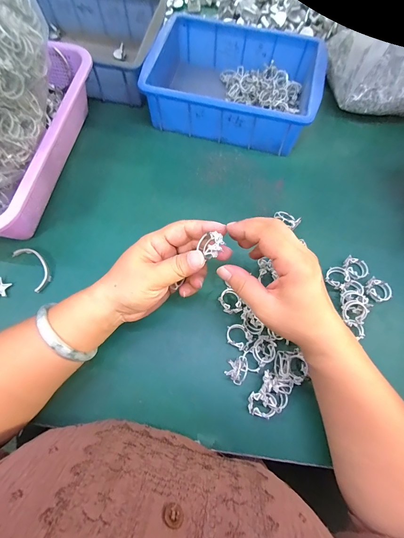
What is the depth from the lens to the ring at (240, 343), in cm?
30.5
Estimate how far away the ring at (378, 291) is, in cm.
32.6
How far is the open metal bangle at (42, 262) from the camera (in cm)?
33.2
